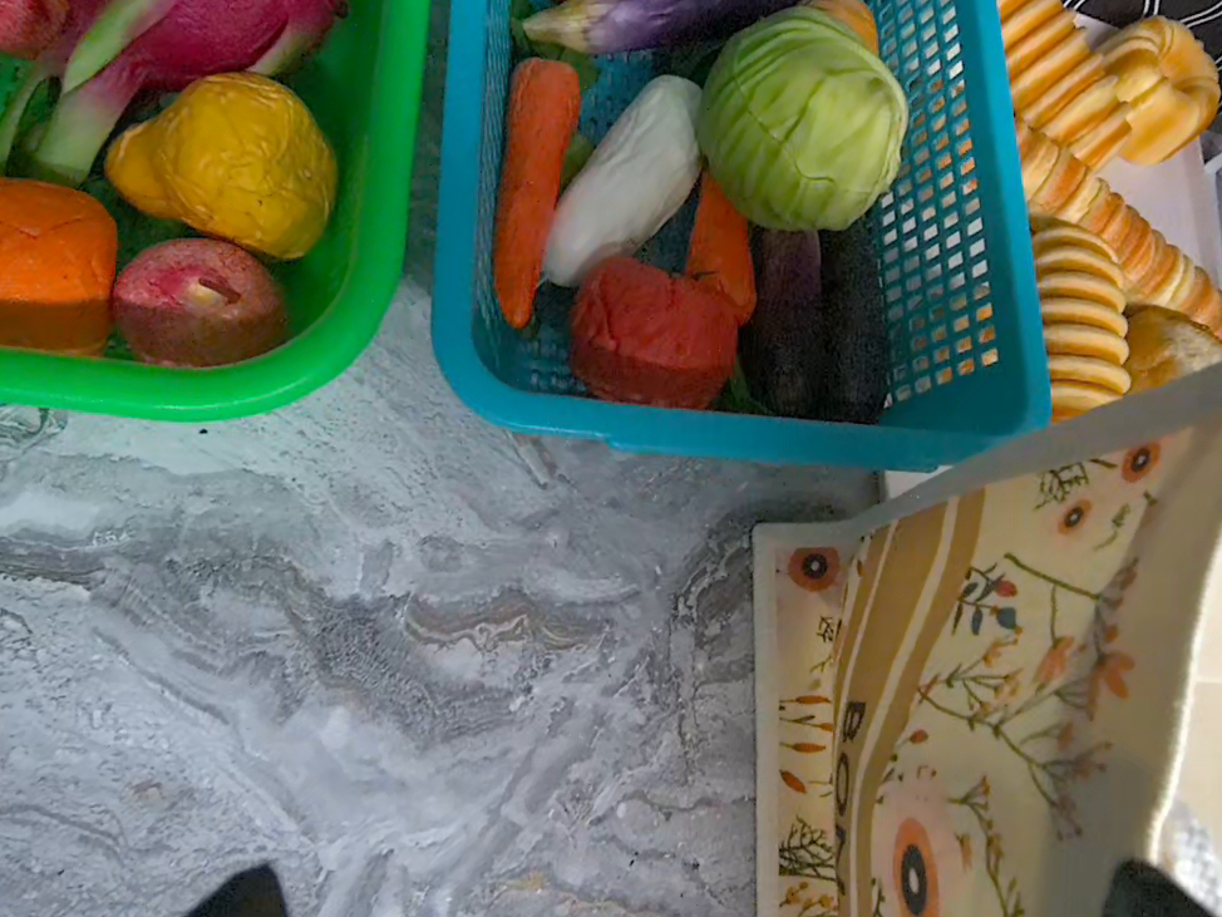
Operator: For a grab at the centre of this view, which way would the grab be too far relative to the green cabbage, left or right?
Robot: left
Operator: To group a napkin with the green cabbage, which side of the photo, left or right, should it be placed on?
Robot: right
